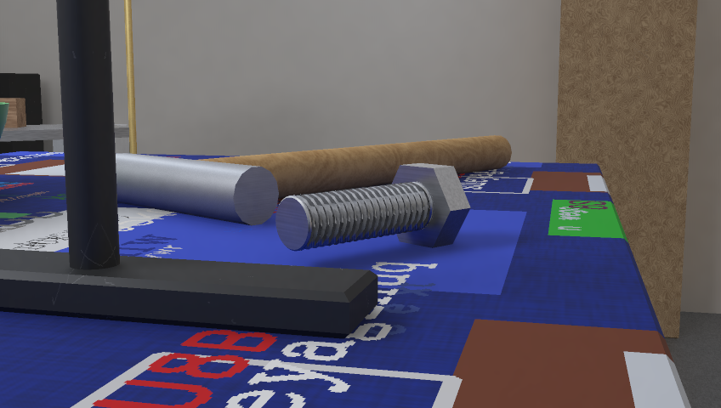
Relative to the bolt near (378,211), how far back does the hammer near (292,172) sit?
[A] 22.9 centimetres
[B] 14.7 centimetres
Answer:
B
Estimate the distance from the camera to the surface at (170,116).
[A] 116.2 centimetres
[B] 286.0 centimetres
[C] 182.3 centimetres
Answer:
B
camera-to-surface at (303,14) minus camera-to-surface at (522,363)?
[A] 251.7 centimetres
[B] 621.0 centimetres
[C] 395.4 centimetres
Answer:
A
What is the distance between the camera and the surface at (192,177)?
[A] 6.0 centimetres
[B] 39.0 centimetres
[C] 11.2 centimetres
[D] 20.9 centimetres
Answer:
B
Now determine: the surface at (719,375) or the surface at (308,160), which is farther from the camera?
[A] the surface at (308,160)
[B] the surface at (719,375)
Answer:
B
what is distance between the bolt near (378,211) and the hammer near (292,172)
[A] 26.7 centimetres
[B] 15.5 centimetres
Answer:
B
